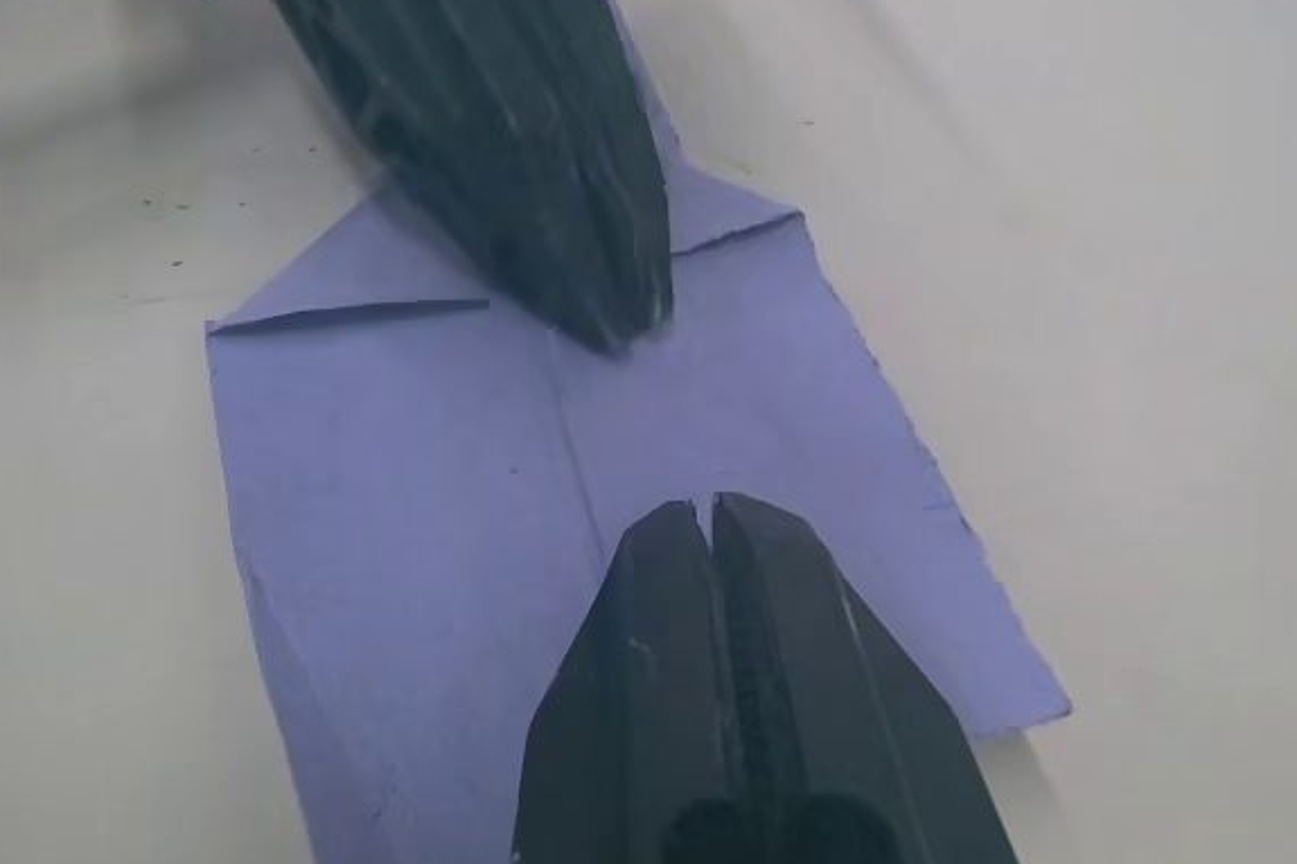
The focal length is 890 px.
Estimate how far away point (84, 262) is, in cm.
12.5
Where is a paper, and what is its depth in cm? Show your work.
Pixel: (440, 470)
Opposite edges: (248, 599), (883, 377)
Span in pixels = sqrt((883 - 248)^2 + (599 - 377)^2) = 673 px
Physical span: about 8.3 cm
Depth = focal length * physical span / span in pixels = 890 * 8.3 / 673 = 11.0 cm
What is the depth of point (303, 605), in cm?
9.5
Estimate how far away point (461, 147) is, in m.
0.10
